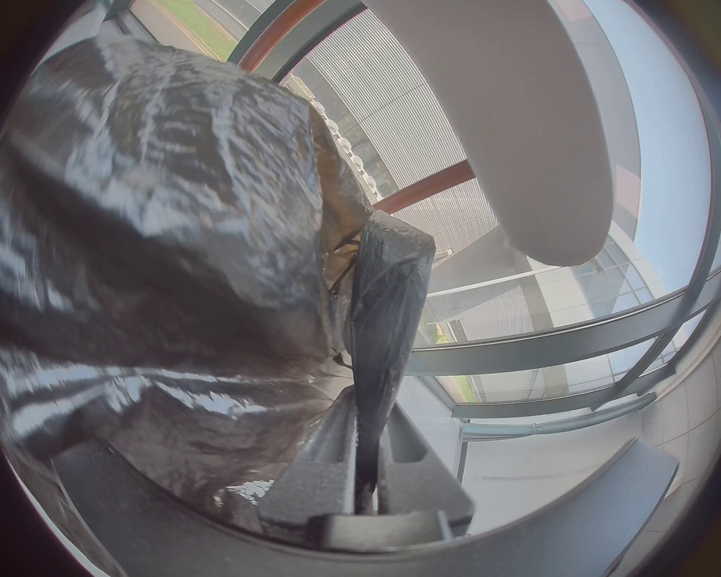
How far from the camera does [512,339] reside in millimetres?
862

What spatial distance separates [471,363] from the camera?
0.930 meters

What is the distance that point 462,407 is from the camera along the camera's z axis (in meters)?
1.871

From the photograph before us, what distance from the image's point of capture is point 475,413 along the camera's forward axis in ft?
5.766

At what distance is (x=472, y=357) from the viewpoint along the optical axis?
94.9 centimetres

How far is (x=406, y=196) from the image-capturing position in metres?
0.287

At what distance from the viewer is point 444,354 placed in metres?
1.061
